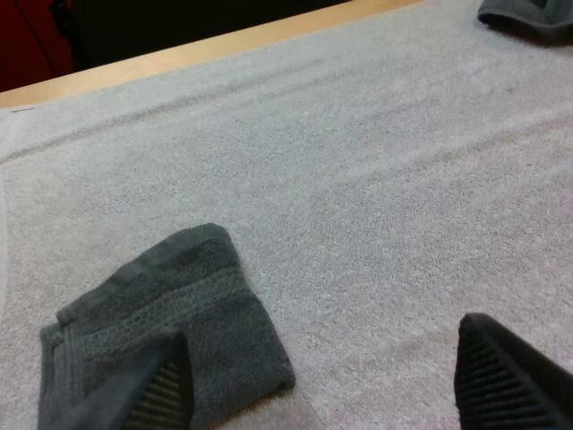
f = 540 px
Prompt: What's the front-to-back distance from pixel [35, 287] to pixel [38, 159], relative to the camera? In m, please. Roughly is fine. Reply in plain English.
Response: From the viewpoint, pixel [38, 159] is farther than pixel [35, 287] by approximately 0.08 meters.

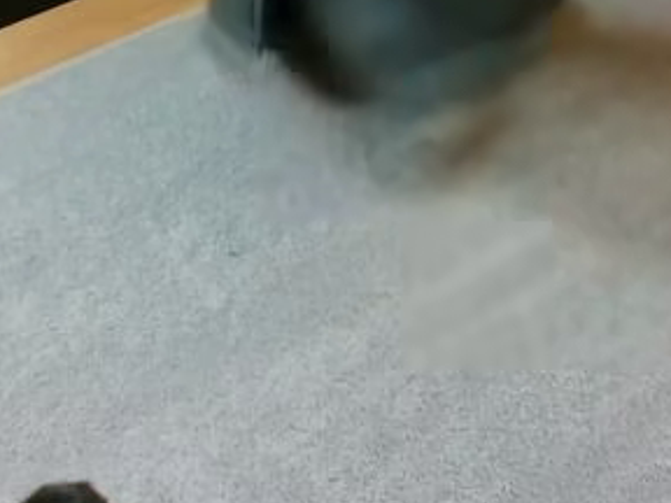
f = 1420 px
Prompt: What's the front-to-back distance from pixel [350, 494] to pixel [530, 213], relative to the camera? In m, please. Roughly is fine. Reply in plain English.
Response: From the viewpoint, pixel [530, 213] is farther than pixel [350, 494] by approximately 0.13 meters.

